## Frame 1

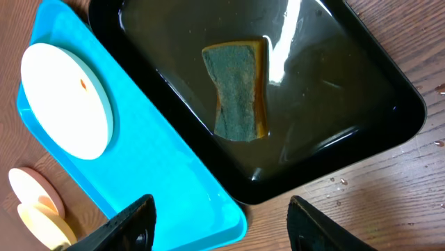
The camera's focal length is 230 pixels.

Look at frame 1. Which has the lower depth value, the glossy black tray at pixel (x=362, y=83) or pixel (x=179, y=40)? glossy black tray at pixel (x=362, y=83)
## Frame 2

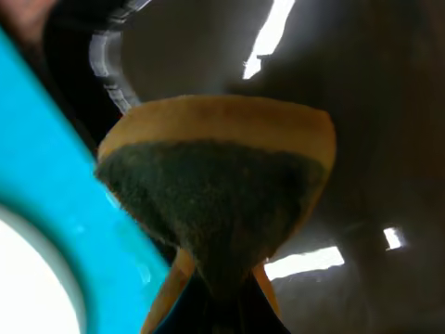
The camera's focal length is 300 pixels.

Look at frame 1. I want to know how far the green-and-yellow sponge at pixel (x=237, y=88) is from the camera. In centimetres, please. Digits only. 21.1
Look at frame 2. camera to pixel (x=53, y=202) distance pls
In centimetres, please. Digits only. 21.1
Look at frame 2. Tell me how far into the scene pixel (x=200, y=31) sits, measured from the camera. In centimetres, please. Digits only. 15.3
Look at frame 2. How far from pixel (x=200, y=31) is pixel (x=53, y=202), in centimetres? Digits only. 15.5
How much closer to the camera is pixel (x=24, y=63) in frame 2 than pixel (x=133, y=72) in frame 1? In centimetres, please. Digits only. 6.9
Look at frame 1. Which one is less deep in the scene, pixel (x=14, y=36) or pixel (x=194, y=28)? pixel (x=194, y=28)
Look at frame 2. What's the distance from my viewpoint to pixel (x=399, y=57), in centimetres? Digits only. 13.9
